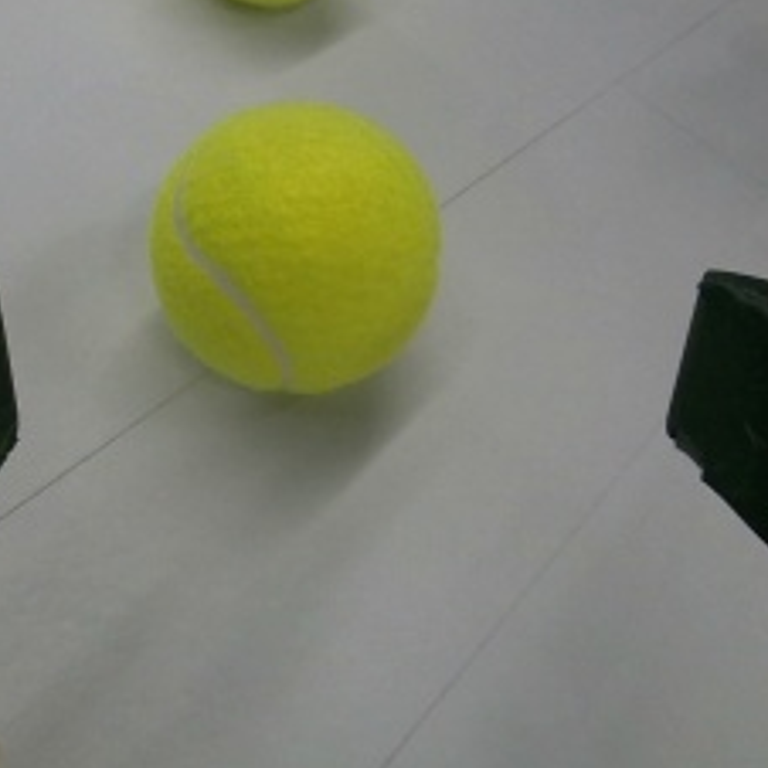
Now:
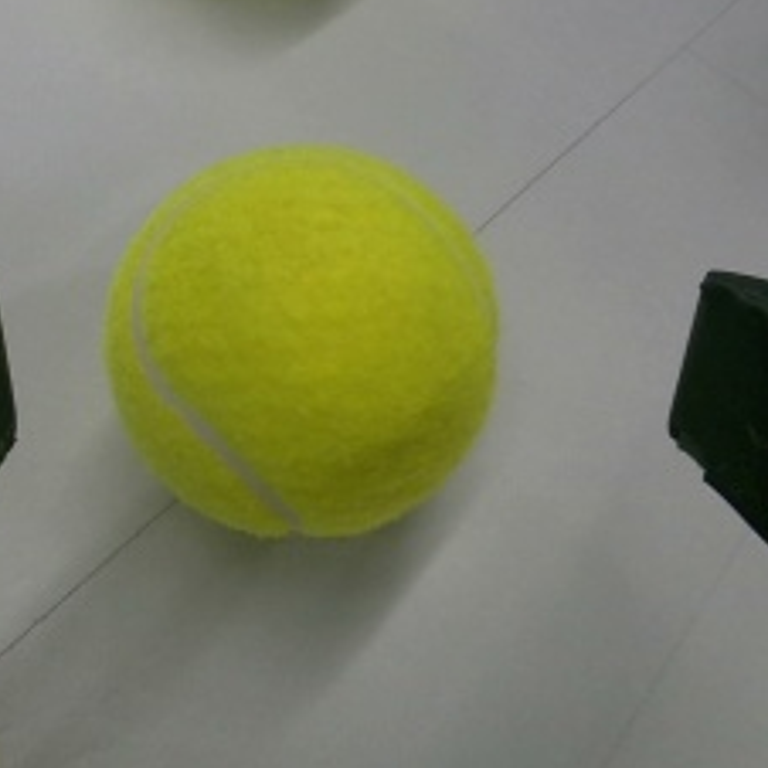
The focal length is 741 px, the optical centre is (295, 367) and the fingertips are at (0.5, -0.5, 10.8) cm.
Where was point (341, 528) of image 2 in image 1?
[320, 383]
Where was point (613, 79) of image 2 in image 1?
[557, 103]
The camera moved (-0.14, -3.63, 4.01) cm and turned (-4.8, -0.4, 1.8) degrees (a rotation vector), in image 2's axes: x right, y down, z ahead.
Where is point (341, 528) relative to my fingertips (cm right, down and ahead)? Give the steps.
Match in image 1: (320, 383)
Lens distortion: small
Corrected for the turn = (320, 383) rotated by (4.8, 0.4, -1.8) degrees = (325, 320)
Parallax in y = 320 - 528 = -208 px
Pixels from centre = 320 - 367 = -47 px
Depth = (focal length · move down - pixels from centre · move ahead) / parallax = (741 · (-3.63) - (-47) · 4.01) / (-208) = (-2689.83 - (-188.47)) / (-208) = -2501.36 / (-208) = 12.0 cm
Right of the camera = (x - centre x) · depth / focal length = (341 - 295) · 12.0 / 741 = 0.7 cm
Down from the camera = (y - centre y) · depth / focal length = (528 - 367) · 12.0 / 741 = 2.6 cm
From the fingertips = (right, down, depth) - fingertips = (0.7, 2.6, 12.0) - (0.5, -0.5, 10.8) = (0.2, 3.1, 1.2) cm
Between the fingers? no
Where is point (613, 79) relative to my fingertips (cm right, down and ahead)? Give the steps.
Match in image 1: (557, 103)
Lens distortion: small
Corrected for the turn = (557, 103) rotated by (4.8, 0.4, -1.8) degrees = (562, 21)
Parallax in y = 21 - 79 = -58 px
Pixels from centre = 21 - 367 = -346 px
Depth = (focal length · move down - pixels from centre · move ahead) / parallax = (741 · (-3.63) - (-346) · 4.01) / (-58) = (-2689.83 - (-1387.46)) / (-58) = -1302.37 / (-58) = 22.5 cm
Right of the camera = (x - centre x) · depth / focal length = (613 - 295) · 22.5 / 741 = 9.7 cm
Down from the camera = (y - centre y) · depth / focal length = (79 - 367) · 22.5 / 741 = -8.7 cm
From the fingertips = (right, down, depth) - fingertips = (9.7, -8.7, 22.5) - (0.5, -0.5, 10.8) = (9.2, -8.2, 11.7) cm
Between the fingers? no
